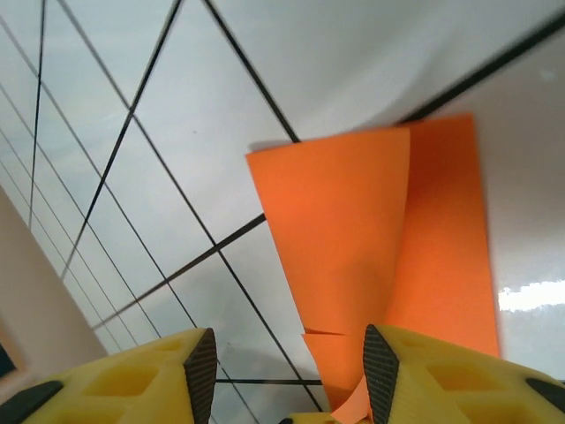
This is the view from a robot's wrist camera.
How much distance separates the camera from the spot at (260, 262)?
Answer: 0.194 metres
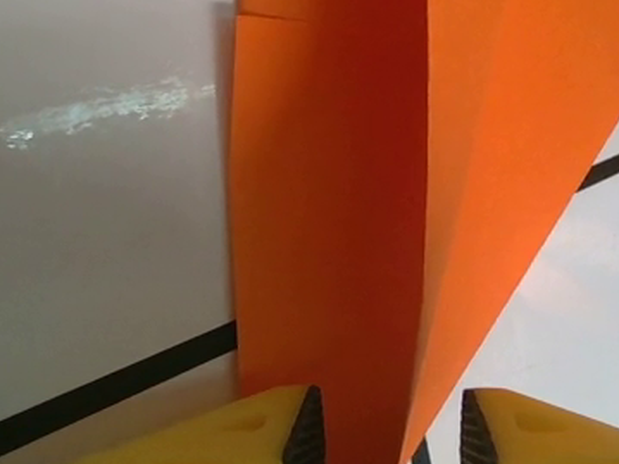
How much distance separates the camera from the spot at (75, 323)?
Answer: 0.087 metres
